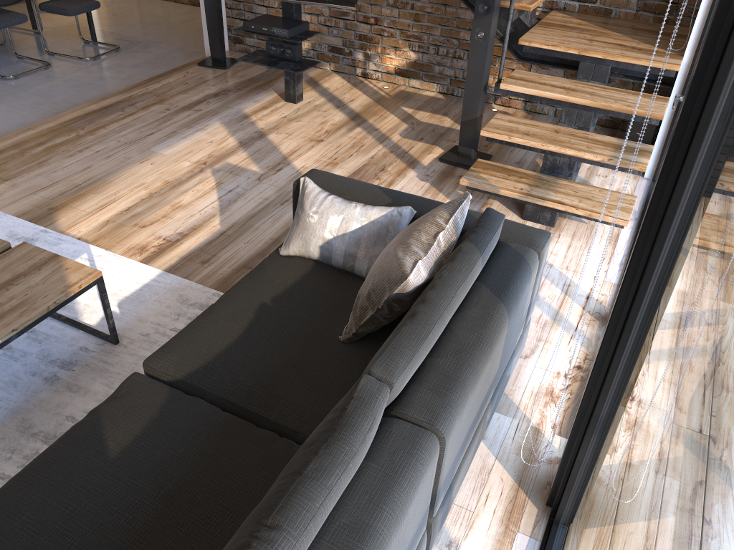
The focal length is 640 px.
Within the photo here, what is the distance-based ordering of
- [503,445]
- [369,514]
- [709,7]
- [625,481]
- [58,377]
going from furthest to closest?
[709,7] > [58,377] > [503,445] > [369,514] > [625,481]

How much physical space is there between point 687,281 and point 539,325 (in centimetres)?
203

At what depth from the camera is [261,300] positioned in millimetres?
2183

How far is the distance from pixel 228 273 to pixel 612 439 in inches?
86.4

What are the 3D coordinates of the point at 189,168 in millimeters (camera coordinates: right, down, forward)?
(-1060, -695, 3798)

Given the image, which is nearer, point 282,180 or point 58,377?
point 58,377

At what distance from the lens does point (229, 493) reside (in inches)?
61.9

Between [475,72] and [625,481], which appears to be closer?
[625,481]

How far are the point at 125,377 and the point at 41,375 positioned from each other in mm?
311

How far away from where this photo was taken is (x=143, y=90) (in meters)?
4.81

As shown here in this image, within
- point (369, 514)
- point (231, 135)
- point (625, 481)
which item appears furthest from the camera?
point (231, 135)

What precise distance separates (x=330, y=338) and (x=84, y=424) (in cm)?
76

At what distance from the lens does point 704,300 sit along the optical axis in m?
0.57

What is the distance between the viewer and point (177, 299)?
277 centimetres

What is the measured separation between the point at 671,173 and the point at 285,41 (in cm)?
364

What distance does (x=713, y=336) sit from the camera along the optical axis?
0.47 meters

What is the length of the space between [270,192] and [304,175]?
1131mm

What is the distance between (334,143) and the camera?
417 cm

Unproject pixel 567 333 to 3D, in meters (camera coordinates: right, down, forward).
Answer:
(0.85, 0.21, 2.70)

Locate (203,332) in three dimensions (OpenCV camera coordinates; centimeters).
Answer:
(-53, 16, 206)

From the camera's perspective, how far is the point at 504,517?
6.47 ft

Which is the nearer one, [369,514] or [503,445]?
[369,514]

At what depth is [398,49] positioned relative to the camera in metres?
4.98
